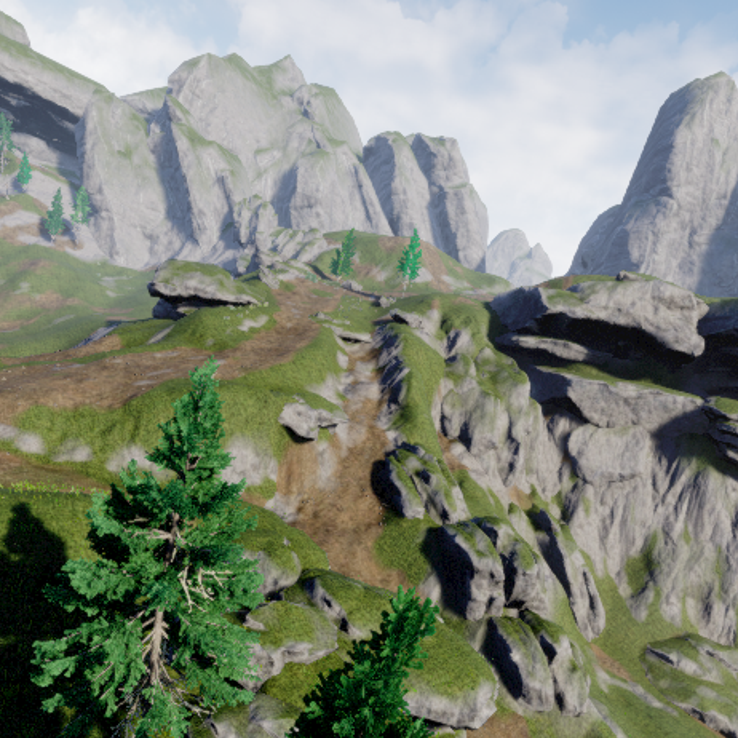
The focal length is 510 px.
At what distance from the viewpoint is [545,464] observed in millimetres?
63437

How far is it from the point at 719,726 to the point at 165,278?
248 ft

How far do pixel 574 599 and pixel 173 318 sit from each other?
5751cm

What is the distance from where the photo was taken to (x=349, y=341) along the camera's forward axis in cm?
6390

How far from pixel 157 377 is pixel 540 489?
45438mm

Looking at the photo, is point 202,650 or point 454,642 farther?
point 454,642

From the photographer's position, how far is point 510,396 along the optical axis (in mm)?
61241

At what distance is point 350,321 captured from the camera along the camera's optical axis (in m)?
69.1

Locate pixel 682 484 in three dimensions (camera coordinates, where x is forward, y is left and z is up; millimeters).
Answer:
(61061, -38094, -14227)

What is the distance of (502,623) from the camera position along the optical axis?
31.5 m

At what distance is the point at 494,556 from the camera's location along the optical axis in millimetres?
32695

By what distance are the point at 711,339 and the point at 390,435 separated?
47.2 metres

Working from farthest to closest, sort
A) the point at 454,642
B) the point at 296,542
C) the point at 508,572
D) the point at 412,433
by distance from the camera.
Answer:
the point at 412,433
the point at 508,572
the point at 296,542
the point at 454,642

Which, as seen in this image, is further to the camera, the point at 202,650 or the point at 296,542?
the point at 296,542

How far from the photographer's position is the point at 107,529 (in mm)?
12306

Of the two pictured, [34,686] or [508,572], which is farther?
[508,572]

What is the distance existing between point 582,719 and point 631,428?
42504 millimetres

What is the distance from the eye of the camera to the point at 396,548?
36.1 metres

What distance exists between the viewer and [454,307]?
74.2m

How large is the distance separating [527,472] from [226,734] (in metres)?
51.3

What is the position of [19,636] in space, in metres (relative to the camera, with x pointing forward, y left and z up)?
(17.55, 12.52, -9.62)

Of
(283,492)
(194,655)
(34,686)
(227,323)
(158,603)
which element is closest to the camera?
(158,603)

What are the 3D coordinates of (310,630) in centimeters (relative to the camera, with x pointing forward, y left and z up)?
(1992, 238, -1065)
